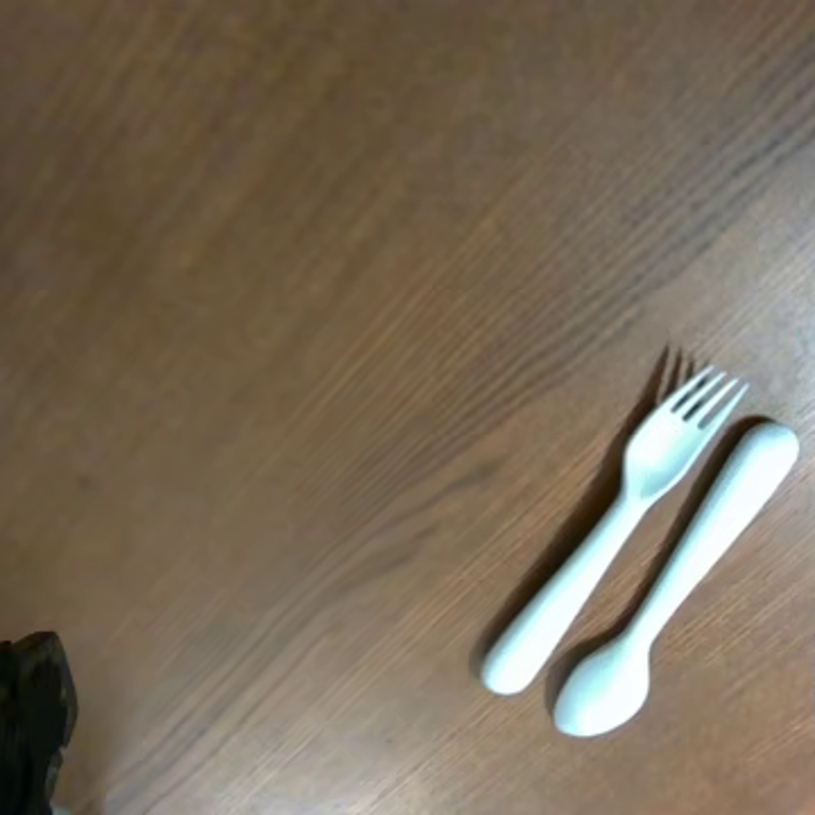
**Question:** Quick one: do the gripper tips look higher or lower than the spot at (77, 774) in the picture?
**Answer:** Higher.

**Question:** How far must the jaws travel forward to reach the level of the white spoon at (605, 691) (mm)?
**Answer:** About 156 mm.

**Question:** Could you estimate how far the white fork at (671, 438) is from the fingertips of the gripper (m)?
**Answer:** About 0.198 m.

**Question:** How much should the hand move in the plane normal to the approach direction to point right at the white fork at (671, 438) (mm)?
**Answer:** 89 mm to the right, 52 mm down.

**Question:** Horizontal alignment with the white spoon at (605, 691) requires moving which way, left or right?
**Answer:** Right.

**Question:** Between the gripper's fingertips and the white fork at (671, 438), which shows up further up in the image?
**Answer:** The white fork at (671, 438).

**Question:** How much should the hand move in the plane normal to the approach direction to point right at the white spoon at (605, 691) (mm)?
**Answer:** 74 mm to the right, 163 mm down.

